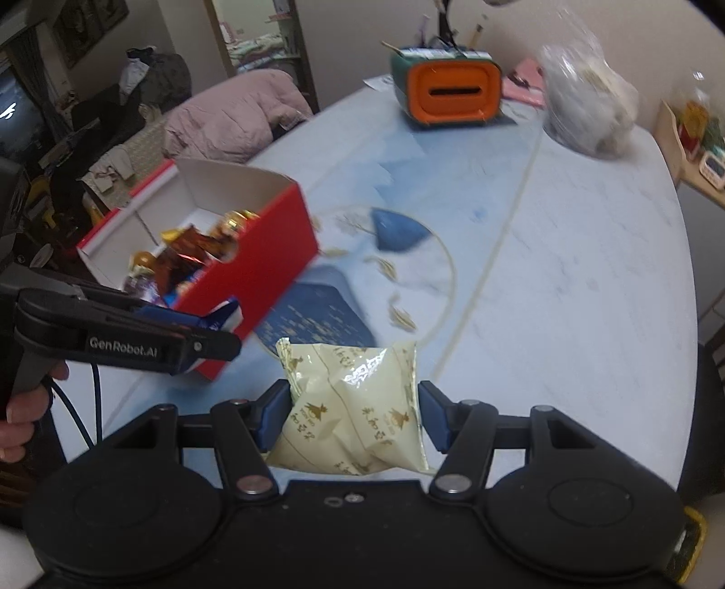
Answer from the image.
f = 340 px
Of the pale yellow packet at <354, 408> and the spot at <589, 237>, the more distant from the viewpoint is the spot at <589, 237>.
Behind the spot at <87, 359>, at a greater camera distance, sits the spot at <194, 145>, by 82.4 centimetres.
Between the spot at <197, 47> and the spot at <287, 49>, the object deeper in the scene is the spot at <287, 49>.
